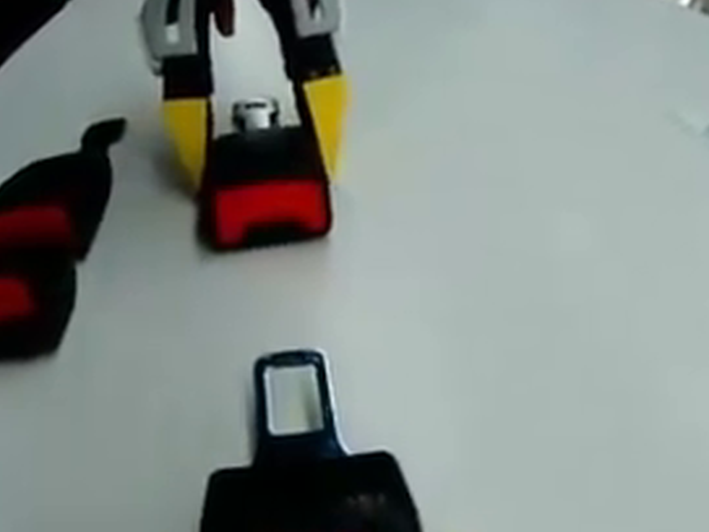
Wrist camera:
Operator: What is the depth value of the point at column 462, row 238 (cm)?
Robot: 22.9 centimeters
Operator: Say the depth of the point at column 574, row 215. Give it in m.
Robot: 0.246 meters
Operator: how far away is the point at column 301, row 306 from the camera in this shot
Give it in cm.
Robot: 19.6 centimeters
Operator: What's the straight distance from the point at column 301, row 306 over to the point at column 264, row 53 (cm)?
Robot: 31.6 centimeters
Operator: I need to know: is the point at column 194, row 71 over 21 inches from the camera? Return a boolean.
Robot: false
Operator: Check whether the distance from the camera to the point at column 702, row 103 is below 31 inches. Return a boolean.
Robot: true
